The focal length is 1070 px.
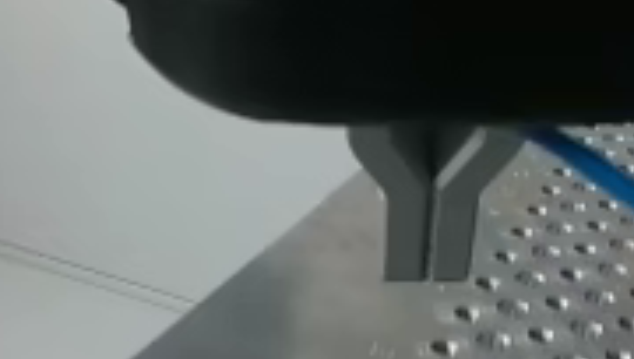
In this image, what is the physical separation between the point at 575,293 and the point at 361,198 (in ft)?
0.257

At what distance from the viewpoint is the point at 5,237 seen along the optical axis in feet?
5.372

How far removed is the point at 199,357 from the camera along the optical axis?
0.820 feet

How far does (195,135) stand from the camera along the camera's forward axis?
1.430m

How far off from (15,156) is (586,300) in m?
1.379

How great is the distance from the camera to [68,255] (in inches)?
62.91

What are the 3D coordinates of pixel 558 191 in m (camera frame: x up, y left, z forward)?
(-0.004, -0.083, 0.368)

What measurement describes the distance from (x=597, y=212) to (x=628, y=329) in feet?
0.238

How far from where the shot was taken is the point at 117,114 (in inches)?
57.93

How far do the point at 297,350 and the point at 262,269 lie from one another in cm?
4.1

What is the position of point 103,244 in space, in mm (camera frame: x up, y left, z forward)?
(-95, 309, 1563)

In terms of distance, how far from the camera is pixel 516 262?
31.4 cm

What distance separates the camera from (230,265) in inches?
58.40

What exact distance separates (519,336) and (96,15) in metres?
1.230

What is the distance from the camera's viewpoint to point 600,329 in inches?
11.15

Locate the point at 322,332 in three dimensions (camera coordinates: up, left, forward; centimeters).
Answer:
(-3.8, -0.1, 26.5)

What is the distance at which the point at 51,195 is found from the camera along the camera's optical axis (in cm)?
157.3
